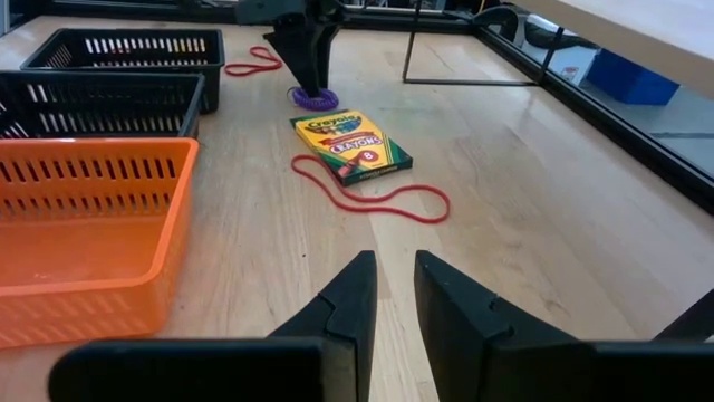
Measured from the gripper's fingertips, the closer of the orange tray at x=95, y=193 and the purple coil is the orange tray.
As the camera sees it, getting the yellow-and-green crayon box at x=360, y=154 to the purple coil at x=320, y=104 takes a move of 4.3 centimeters to the left, 6.6 centimeters up and 8.1 centimeters forward.
